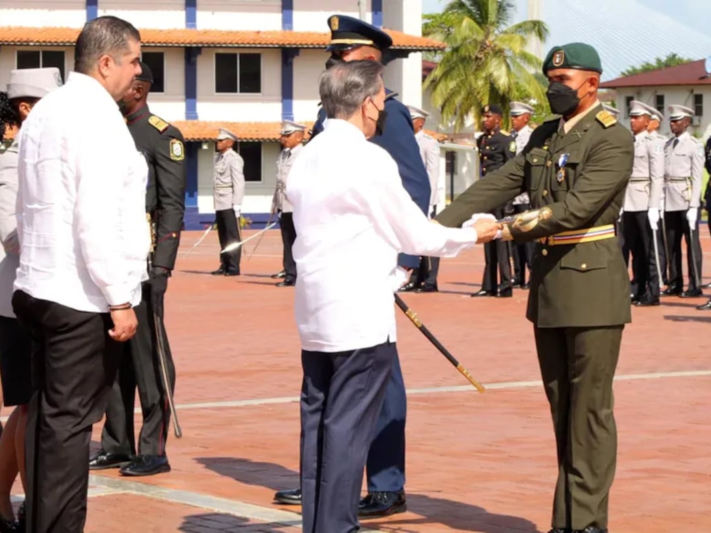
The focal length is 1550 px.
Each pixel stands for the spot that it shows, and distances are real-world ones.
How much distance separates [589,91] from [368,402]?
1718 millimetres

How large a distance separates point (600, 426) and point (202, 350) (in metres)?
7.89

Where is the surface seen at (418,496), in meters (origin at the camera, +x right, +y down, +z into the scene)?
(0.31, 1.11, 7.45)

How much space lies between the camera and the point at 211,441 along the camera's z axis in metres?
8.98

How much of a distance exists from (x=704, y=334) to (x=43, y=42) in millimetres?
35249

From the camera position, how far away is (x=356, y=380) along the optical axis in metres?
5.71

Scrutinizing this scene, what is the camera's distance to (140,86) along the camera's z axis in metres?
8.05

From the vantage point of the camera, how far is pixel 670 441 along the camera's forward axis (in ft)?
29.3

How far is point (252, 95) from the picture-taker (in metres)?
50.4

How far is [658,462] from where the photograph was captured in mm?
8291

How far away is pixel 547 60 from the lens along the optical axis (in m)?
6.54

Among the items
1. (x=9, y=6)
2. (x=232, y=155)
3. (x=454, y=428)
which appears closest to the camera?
(x=454, y=428)

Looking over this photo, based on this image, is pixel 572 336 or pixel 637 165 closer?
pixel 572 336

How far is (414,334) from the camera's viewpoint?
14954 millimetres

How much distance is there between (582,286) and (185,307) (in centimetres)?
1254

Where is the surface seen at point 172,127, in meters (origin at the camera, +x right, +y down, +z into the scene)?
(-0.97, -0.73, 8.17)

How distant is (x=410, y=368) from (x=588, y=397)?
6.06 meters

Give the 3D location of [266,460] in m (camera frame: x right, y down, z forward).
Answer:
(-0.48, 1.05, 8.39)

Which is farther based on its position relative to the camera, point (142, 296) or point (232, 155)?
point (232, 155)

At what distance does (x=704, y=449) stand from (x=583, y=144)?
114 inches

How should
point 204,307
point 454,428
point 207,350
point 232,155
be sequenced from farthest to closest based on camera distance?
point 232,155 → point 204,307 → point 207,350 → point 454,428

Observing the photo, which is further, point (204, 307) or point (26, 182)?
point (204, 307)

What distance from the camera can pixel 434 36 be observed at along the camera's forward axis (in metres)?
77.5
